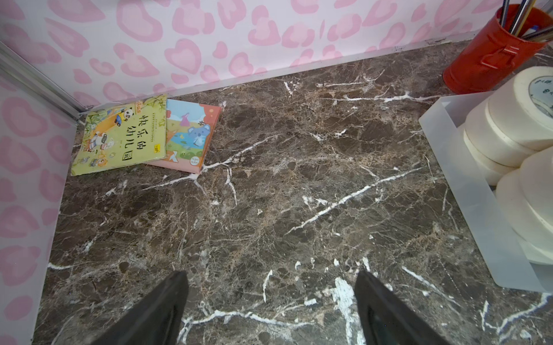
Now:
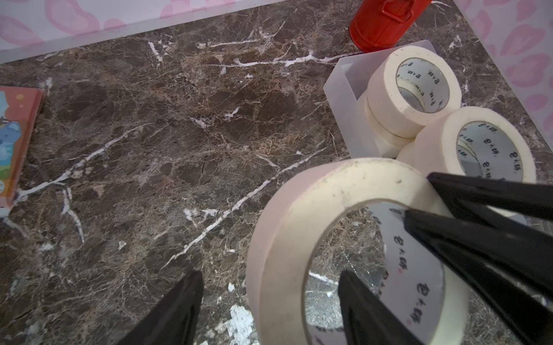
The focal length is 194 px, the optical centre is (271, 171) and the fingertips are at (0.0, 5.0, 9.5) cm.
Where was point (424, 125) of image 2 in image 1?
[530, 154]
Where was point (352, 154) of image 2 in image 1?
[446, 176]
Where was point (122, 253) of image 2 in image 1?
[259, 217]
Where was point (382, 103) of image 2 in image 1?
[483, 133]
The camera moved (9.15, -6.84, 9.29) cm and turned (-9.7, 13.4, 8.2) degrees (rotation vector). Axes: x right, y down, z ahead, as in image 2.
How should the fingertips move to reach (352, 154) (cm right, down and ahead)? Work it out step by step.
Match in image 1: (446, 176)
Lens distortion: small, but non-square pixels can throw off triangulation
Estimated depth ≈ 29.9 cm
Right of the camera ≈ 12.6 cm
Down from the camera ≈ -2.4 cm
Offset = (right, down, depth) − fingertips = (12.6, -2.4, 29.9) − (0.0, 5.0, 9.5) = (12.6, -7.4, 20.4) cm
Between the fingers? no
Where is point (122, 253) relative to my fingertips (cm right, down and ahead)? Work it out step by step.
Match in image 1: (259, 217)
Lens distortion: small
Corrected for the turn = (259, 217) rotated by (9.7, -13.4, -8.2) degrees = (217, 189)
Parallax in x = 217 − 122 = 95 px
Pixels from centre = 217 − 271 = -54 px
Depth = (focal length × move right − pixels from centre × move ahead) ÷ parallax = (194 × 9.15 − (-54) × 9.29) ÷ 95 = (1775.1 − (-501.66)) ÷ 95 = 2276.76 ÷ 95 = 24.0 cm
Right of the camera ≈ -18.5 cm
Down from the camera ≈ 9.5 cm
Offset = (right, down, depth) − fingertips = (-18.5, 9.5, 24.0) − (0.0, 5.0, 9.5) = (-18.5, 4.5, 14.5) cm
Between the fingers? no
